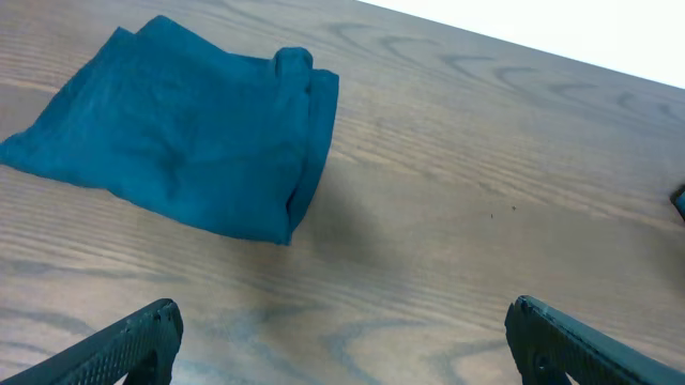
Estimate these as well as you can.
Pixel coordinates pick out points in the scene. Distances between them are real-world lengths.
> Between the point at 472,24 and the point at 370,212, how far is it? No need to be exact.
44 centimetres
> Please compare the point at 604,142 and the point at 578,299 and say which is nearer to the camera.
The point at 578,299
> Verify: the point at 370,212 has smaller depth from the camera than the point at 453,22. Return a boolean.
True
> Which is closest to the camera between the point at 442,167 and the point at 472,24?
The point at 442,167
